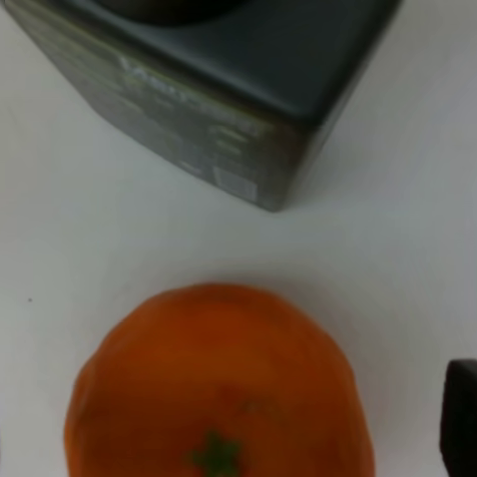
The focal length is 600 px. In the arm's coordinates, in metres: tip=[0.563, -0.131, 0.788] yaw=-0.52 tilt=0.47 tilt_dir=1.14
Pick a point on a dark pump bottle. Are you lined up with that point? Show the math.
Dark pump bottle: pixel (231, 87)
Going straight down, the gripper lands at: (219, 387)
Gap right in the image ≈ 0.003 m
Gap up in the image ≈ 0.050 m
Image right, in the arm's axes = (cos(yaw), sin(yaw)) = (cos(-0.52), sin(-0.52)) = (0.868, -0.497)
Image up, in the arm's axes = (-sin(yaw), cos(yaw)) = (0.497, 0.868)
Move = gap right × image right + gap up × image up = 0.003 × (0.868, -0.497) + 0.050 × (0.497, 0.868) = (0.027, 0.042) m
Goal = tip + move = (0.563, -0.131) + (0.027, 0.042) = (0.590, -0.089) m
Length of the move = √(0.027² + 0.042²) = 0.050 m
Lined up (within 0.02 m)? 0.050 ≥ 0.02, so no
